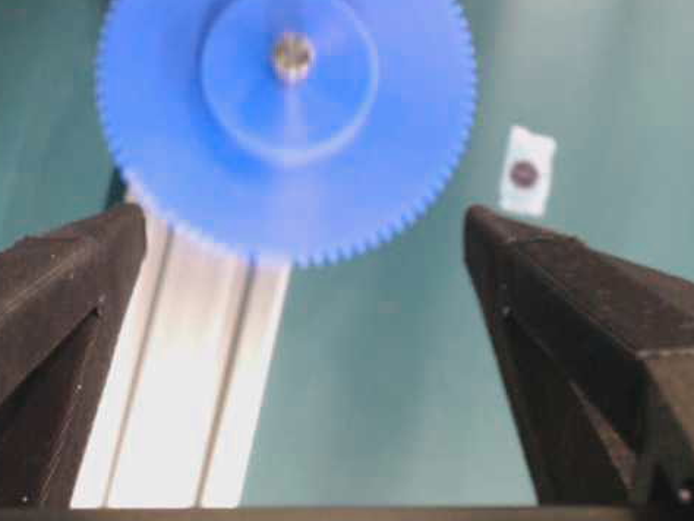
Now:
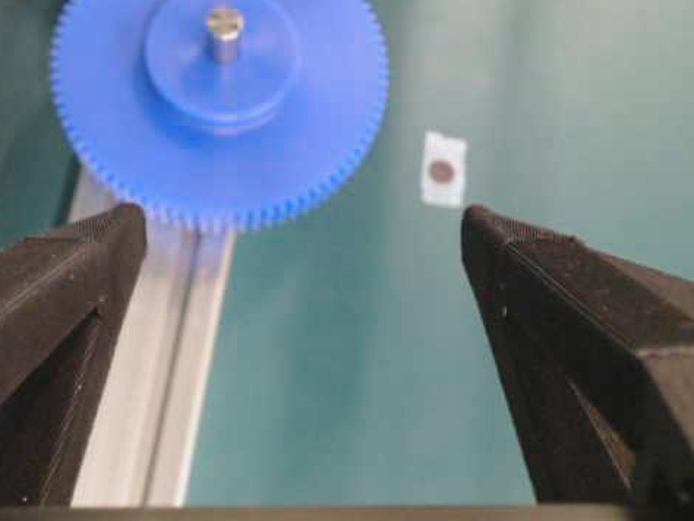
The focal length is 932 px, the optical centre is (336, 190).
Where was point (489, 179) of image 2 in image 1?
[577, 185]
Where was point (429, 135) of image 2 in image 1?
[515, 131]
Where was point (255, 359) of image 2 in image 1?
[310, 378]
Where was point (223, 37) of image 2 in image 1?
[290, 71]
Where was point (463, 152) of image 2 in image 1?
[551, 153]
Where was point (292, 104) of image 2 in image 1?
[364, 129]
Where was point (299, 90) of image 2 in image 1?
[373, 111]
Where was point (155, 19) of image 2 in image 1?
[214, 28]
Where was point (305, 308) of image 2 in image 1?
[366, 324]
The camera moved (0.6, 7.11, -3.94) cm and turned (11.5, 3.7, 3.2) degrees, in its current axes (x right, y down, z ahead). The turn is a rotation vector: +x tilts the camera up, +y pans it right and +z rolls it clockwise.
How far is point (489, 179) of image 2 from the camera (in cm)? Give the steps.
In image 1: (577, 185)
Lens distortion: small
With the camera's turn undone = (577, 185) rotated by (-11.5, -3.7, -3.2) degrees = (522, 361)
Disparity in y = 361 - 179 = 182 px
Pixels from centre = 361 - 190 = 171 px
Depth = (focal length * move down - pixels from centre * move ahead) / disparity = (932 * 7.11 - 171 * (-3.94)) / 182 = (6626.52 - (-673.74)) / 182 = 7300.26 / 182 = 40.1 cm
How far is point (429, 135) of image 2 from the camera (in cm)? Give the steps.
In image 1: (515, 131)
Lens distortion: small
With the camera's turn undone = (515, 131) rotated by (-11.5, -3.7, -3.2) degrees = (456, 310)
Disparity in y = 310 - 135 = 175 px
Pixels from centre = 310 - 190 = 120 px
Depth = (focal length * move down - pixels from centre * move ahead) / disparity = (932 * 7.11 - 120 * (-3.94)) / 175 = (6626.52 - (-472.8)) / 175 = 7099.32 / 175 = 40.6 cm
